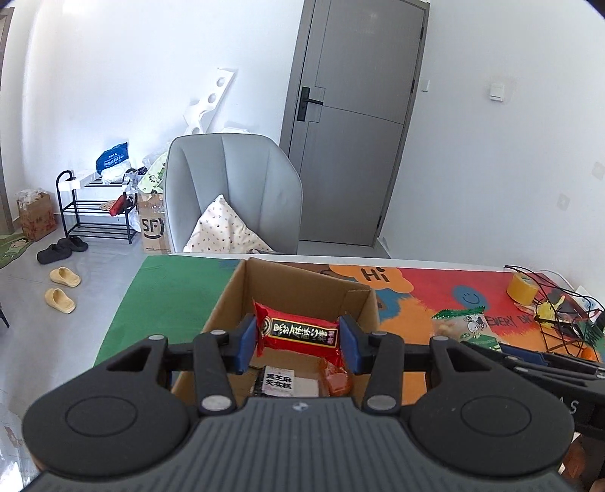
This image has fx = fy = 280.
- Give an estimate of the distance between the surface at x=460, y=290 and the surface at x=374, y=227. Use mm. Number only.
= 1681
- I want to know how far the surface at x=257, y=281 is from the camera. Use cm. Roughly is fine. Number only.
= 33
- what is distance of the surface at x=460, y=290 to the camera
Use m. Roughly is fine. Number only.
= 0.53
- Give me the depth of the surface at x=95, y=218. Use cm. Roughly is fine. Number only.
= 174
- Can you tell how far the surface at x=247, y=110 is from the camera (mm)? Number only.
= 1602
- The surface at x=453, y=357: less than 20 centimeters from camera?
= Yep
